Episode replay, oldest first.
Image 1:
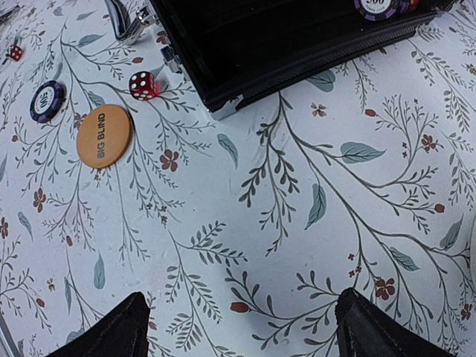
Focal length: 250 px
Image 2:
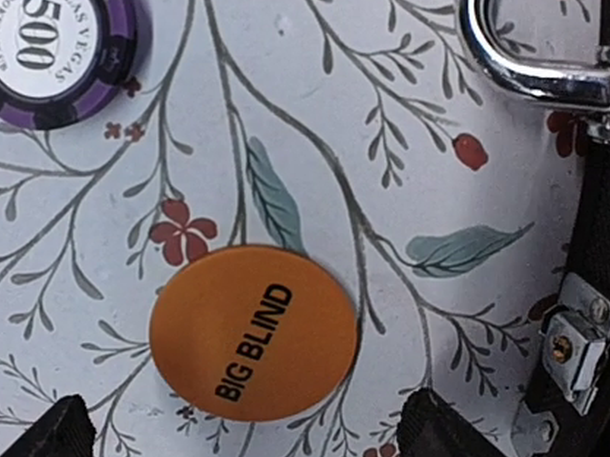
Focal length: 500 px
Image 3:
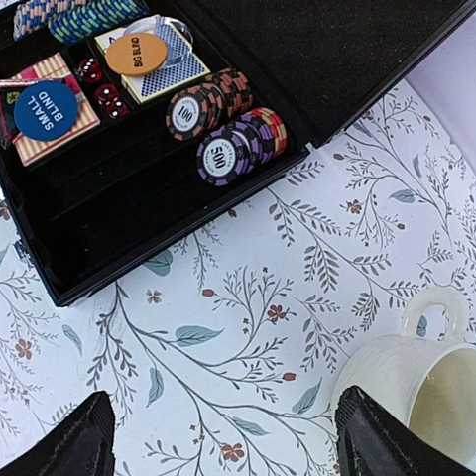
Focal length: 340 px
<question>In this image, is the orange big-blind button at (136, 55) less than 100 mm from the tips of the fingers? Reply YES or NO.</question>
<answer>NO.</answer>
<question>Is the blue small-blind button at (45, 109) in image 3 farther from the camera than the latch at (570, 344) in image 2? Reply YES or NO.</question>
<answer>YES.</answer>
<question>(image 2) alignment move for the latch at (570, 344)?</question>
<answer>Right 68 mm, up 17 mm.</answer>
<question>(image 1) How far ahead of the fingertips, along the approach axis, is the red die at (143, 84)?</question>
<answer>103 mm.</answer>
